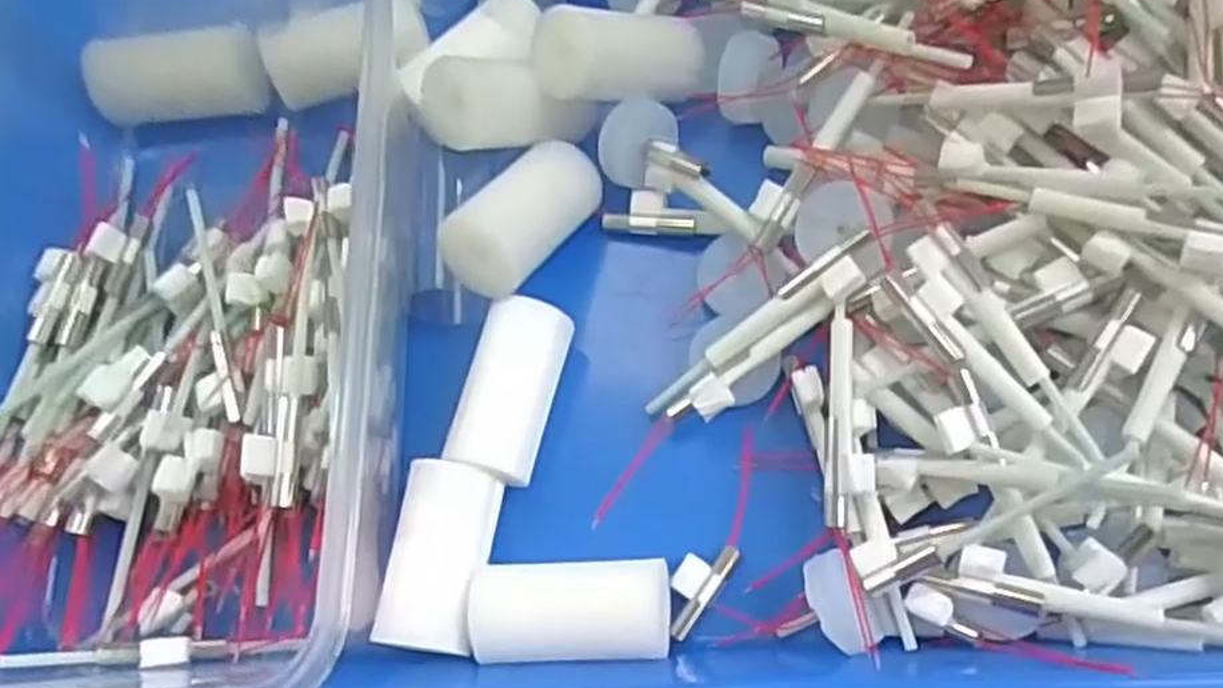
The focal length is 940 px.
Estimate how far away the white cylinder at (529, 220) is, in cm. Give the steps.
Edges: (583, 151), (455, 279)
Real size: about 4.2 cm
Size in pixels = sqrt((583 - 455)^2 + (279 - 151)^2) = 181 px
Depth = focal length * real size / size in pixels = 940 * 4.2 / 181 = 21.8 cm
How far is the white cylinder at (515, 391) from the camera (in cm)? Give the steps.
Edges: (538, 299), (483, 470)
Real size: about 4.1 cm
Size in pixels = sqrt((538 - 483)^2 + (470 - 299)^2) = 180 px
Depth = focal length * real size / size in pixels = 940 * 4.1 / 180 = 21.4 cm
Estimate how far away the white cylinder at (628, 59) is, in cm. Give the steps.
Edges: (530, 53), (706, 61)
Real size: about 4.2 cm
Size in pixels = sqrt((706 - 530)^2 + (61 - 53)^2) = 176 px
Depth = focal length * real size / size in pixels = 940 * 4.2 / 176 = 22.4 cm
